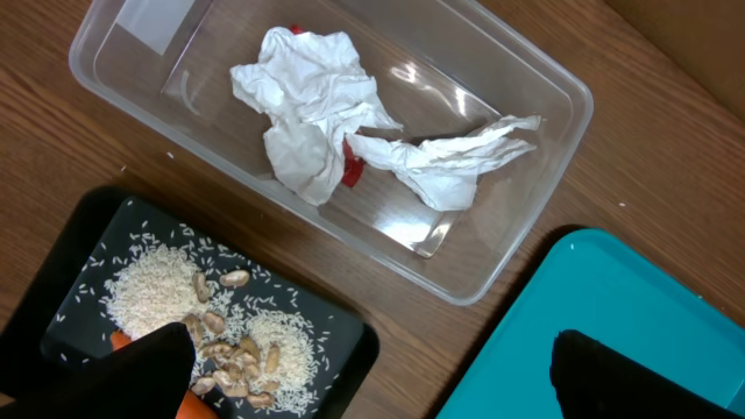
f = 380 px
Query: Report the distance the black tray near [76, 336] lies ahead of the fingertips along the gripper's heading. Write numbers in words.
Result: Eighteen centimetres
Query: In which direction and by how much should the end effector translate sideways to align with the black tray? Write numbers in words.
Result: Twenty-six centimetres to the left
